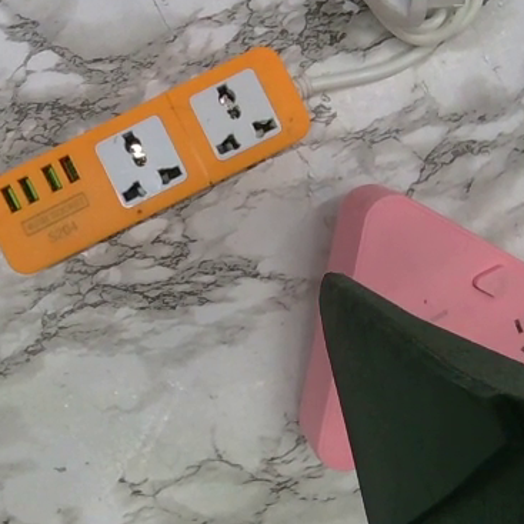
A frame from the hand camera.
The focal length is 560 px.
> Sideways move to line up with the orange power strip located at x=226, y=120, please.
2.9 centimetres right, more or less.
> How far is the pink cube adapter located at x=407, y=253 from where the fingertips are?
The pink cube adapter located at x=407, y=253 is 14.8 centimetres away.
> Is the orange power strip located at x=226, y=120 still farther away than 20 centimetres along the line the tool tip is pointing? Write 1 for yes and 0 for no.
0
